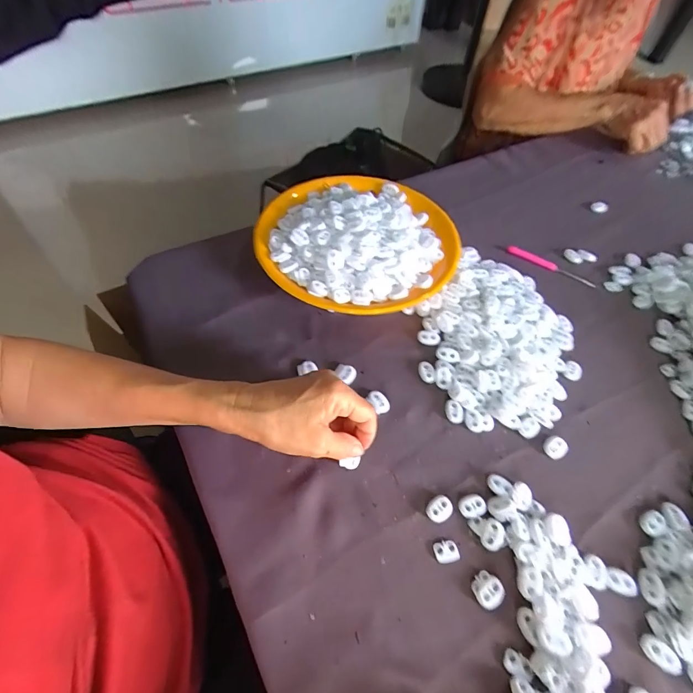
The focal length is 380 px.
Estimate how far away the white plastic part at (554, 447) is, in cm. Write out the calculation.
Edges: (542, 447), (568, 448)
Actual size ≈ 2.5 cm
Size in pixels = √((568 - 542)² + (448 - 447)²) = 26 px
Depth = focal length · actual size / size in pixels = 380 · 2.5 / 26 = 36.5 cm
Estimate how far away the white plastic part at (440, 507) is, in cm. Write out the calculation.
Edges: (428, 518), (450, 500)
Actual size ≈ 2.4 cm
Size in pixels = √((450 - 428)² + (518 - 500)²) = 28 px
Depth = focal length · actual size / size in pixels = 380 · 2.4 / 28 = 32.6 cm
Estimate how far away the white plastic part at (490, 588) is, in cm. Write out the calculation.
Edges: (479, 571), (497, 608)
Actual size ≈ 3.1 cm
Size in pixels = √((497 - 479)² + (608 - 571)²) = 41 px
Depth = focal length · actual size / size in pixels = 380 · 3.1 / 41 = 28.7 cm
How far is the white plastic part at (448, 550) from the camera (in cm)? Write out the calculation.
Edges: (433, 551), (459, 551)
Actual size ≈ 2.1 cm
Size in pixels = 459 - 433 = 26 px
Depth = focal length · actual size / size in pixels = 380 · 2.1 / 26 = 30.7 cm
